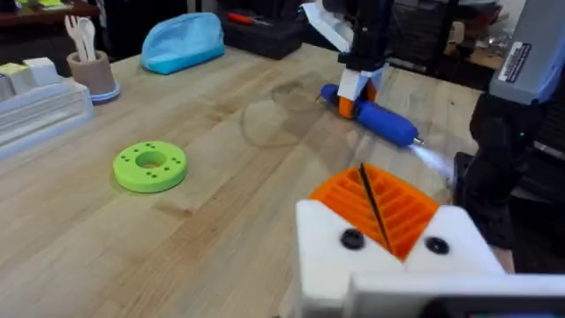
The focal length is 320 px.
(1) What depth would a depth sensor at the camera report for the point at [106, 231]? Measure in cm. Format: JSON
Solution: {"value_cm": 33.9}
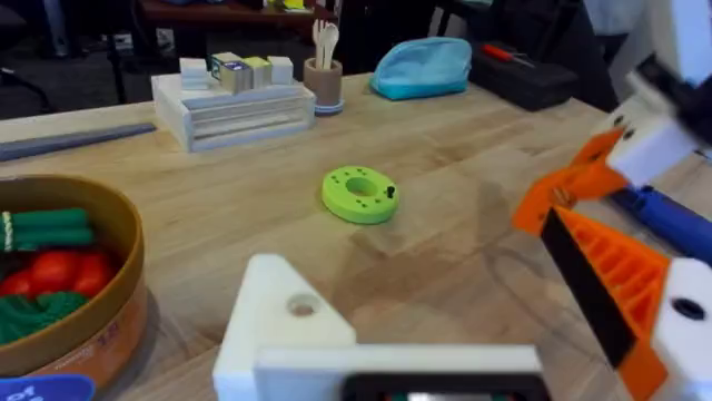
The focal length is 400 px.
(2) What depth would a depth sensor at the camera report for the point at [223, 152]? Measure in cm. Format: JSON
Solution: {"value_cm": 50.4}
